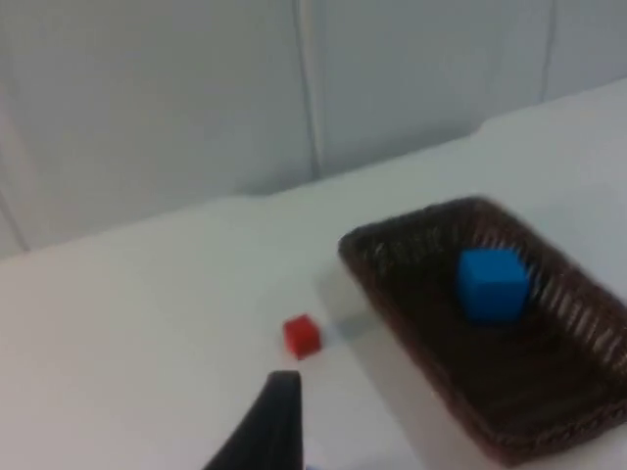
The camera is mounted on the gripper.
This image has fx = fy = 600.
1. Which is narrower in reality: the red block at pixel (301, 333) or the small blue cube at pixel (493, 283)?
red block
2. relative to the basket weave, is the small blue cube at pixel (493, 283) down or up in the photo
up
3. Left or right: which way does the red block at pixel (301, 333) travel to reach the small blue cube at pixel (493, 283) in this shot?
right
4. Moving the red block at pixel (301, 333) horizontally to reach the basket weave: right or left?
right
